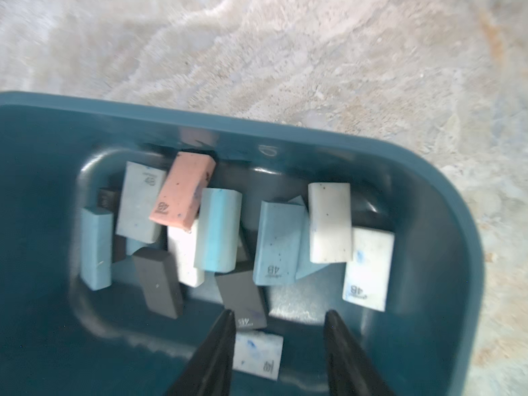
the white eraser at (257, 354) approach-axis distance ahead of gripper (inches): 1
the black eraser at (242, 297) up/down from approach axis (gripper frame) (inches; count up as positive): -1
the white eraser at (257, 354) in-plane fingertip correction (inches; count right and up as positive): [-1, -3]
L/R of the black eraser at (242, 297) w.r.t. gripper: left
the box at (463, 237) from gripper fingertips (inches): 3
